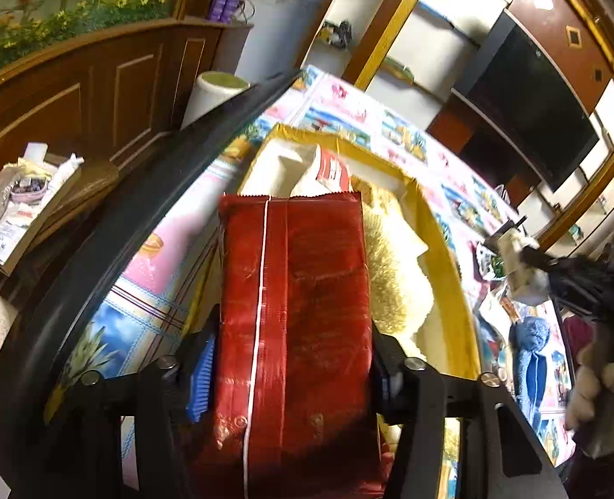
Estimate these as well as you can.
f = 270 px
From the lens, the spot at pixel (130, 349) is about 0.12m away.
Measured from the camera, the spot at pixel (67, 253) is 0.12m away.
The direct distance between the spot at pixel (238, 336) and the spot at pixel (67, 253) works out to 0.14m.
